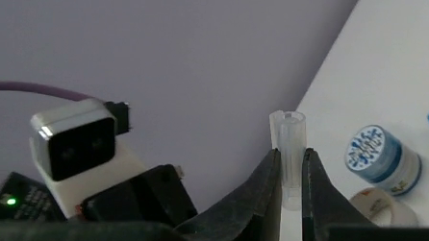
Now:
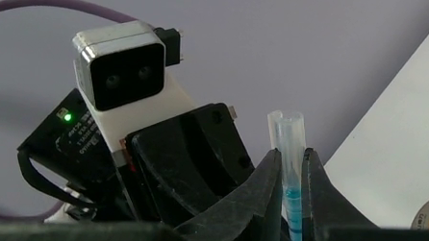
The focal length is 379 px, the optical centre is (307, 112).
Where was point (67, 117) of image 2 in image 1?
moved
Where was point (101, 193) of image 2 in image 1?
out of view
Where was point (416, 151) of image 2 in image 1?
[335, 155]
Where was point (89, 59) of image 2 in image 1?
moved
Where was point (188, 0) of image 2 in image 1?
[87, 39]
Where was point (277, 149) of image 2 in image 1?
on the gripper
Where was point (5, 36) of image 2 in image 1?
out of view
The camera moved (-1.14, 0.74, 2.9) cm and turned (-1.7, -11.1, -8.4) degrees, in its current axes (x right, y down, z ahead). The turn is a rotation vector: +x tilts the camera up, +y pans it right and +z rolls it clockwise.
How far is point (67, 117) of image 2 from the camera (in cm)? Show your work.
Same point in image 1: it moved, so can't triangulate
Depth ≈ 24.9 cm
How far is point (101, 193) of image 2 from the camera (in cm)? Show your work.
Same point in image 1: out of view, so can't triangulate
Depth ≈ 28.6 cm
